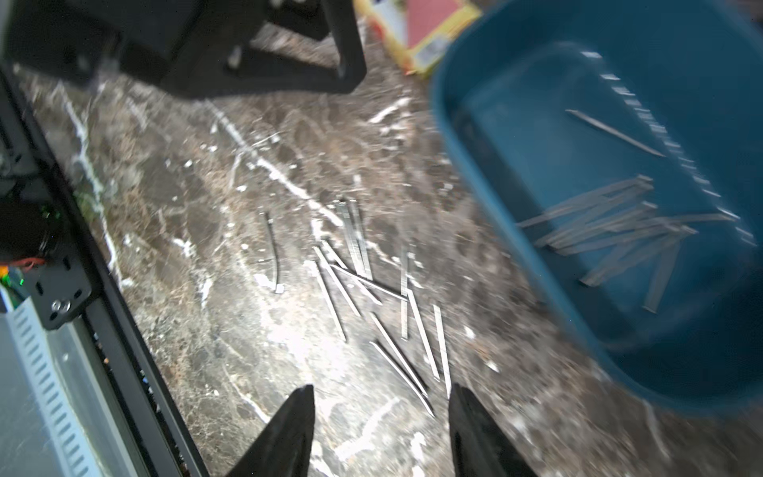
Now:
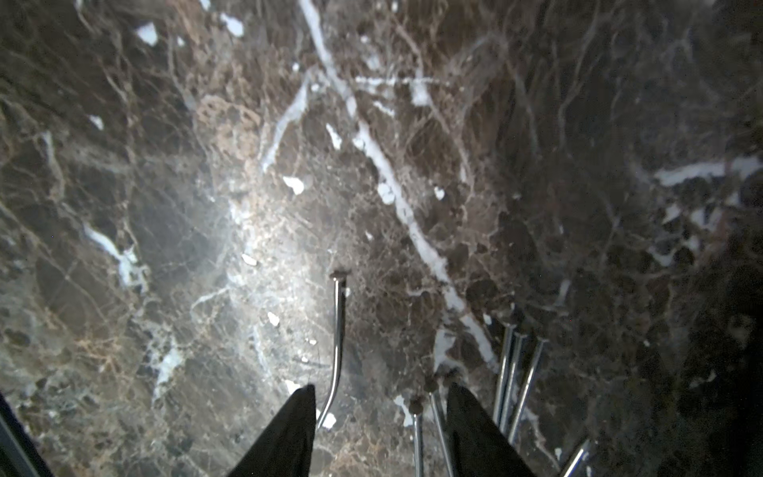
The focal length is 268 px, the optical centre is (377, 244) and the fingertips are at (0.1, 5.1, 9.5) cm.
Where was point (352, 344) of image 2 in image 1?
[279, 243]
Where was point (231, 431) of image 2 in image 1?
[237, 314]
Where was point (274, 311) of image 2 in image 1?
[244, 242]
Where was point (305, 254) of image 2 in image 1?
[251, 212]
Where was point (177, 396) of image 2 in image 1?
[211, 303]
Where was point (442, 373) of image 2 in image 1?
[321, 240]
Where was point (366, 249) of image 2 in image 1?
[273, 199]
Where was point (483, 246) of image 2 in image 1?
[317, 177]
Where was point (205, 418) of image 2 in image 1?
[224, 311]
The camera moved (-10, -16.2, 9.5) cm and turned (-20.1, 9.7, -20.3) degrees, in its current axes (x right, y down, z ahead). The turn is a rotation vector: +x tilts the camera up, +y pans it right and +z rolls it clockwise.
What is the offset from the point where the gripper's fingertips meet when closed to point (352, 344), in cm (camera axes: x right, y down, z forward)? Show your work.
In image 1: (279, 243)
Lens distortion: small
With the camera's turn undone = (279, 243) rotated by (20.1, -9.7, 20.3) degrees = (238, 91)
Parallax in y = 91 − 344 = -253 px
Pixels from centre = 91 − 244 = -153 px
Depth = (focal length × move down − pixels from centre × move ahead) ÷ parallax = (268 × (-16.2) − (-153) × 9.5) ÷ (-253) = (-4341.6 − (-1453.5)) ÷ (-253) = -2888.1 ÷ (-253) = 11.4 cm
Right of the camera ≈ -1.1 cm
Down from the camera ≈ 4.0 cm
From the fingertips = (right, down, depth) − fingertips = (-1.1, 4.0, 11.4) − (0.1, 5.1, 9.5) = (-1.2, -1.1, 1.9) cm
Would closing now pinch that exact spot? no
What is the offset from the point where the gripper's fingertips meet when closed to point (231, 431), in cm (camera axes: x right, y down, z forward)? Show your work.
In image 1: (237, 314)
Lens distortion: small
With the camera's turn undone = (237, 314) rotated by (20.1, -9.7, 20.3) degrees = (172, 155)
Parallax in y = 155 − 431 = -276 px
Pixels from centre = 155 − 244 = -89 px
Depth = (focal length × move down − pixels from centre × move ahead) ÷ parallax = (268 × (-16.2) − (-89) × 9.5) ÷ (-276) = (-4341.6 − (-845.5)) ÷ (-276) = -3496.1 ÷ (-276) = 12.7 cm
Right of the camera ≈ -7.0 cm
Down from the camera ≈ 8.3 cm
From the fingertips = (right, down, depth) − fingertips = (-7.0, 8.3, 12.7) − (0.1, 5.1, 9.5) = (-7.1, 3.2, 3.2) cm
Would closing now pinch that exact spot? no
